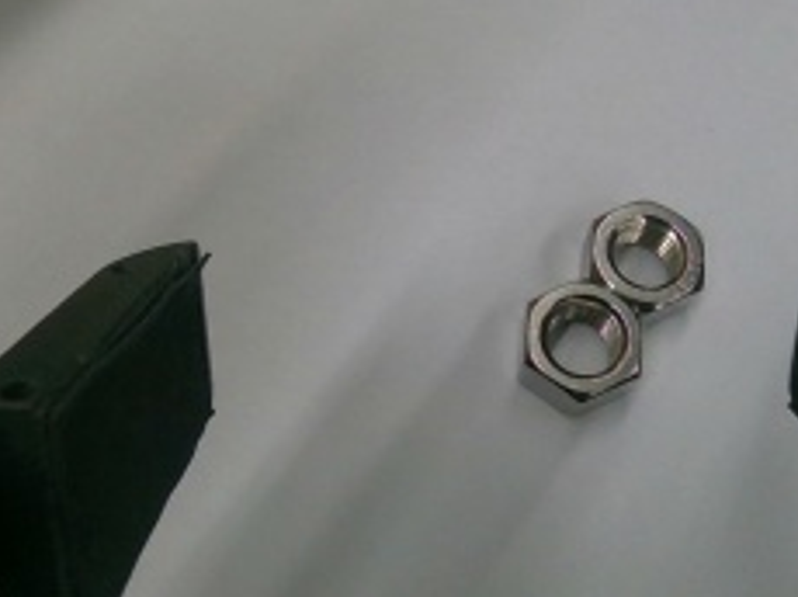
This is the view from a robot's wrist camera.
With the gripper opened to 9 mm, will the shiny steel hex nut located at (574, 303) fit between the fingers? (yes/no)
No.
